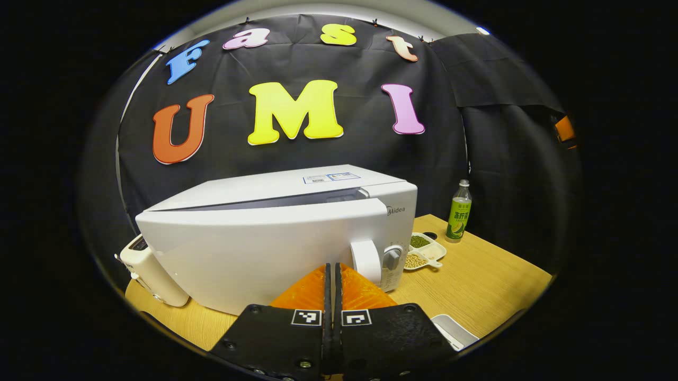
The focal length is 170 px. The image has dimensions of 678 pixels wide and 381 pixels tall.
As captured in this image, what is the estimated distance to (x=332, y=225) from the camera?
133 mm

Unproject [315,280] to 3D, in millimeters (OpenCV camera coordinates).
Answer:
(-16, 73, 110)

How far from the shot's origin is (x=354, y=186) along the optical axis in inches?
7.91

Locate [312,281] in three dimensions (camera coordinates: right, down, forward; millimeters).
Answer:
(-18, 73, 107)

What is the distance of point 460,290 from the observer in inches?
8.76

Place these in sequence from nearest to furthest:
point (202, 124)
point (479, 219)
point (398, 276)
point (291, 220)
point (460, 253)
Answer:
point (291, 220)
point (398, 276)
point (460, 253)
point (202, 124)
point (479, 219)

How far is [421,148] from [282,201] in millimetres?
676

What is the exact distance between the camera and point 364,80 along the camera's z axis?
0.58 meters

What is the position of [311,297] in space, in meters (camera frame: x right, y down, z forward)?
(-0.016, 0.073, 0.086)

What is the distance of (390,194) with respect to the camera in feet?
0.61

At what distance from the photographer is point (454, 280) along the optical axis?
0.26m

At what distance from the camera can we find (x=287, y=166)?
1.877 ft

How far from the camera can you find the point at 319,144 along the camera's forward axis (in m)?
0.59

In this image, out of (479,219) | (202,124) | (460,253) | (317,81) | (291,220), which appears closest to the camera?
(291,220)

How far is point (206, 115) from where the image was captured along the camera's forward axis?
412 mm

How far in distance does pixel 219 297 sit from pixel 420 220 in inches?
25.00

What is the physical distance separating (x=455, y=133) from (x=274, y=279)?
895 millimetres

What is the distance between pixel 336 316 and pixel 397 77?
923 millimetres

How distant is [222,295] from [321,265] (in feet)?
0.46

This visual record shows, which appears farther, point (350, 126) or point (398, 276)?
point (350, 126)

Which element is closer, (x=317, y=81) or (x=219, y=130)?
(x=219, y=130)

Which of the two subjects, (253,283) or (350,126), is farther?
(350,126)

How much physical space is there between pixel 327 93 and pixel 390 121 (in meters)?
0.28
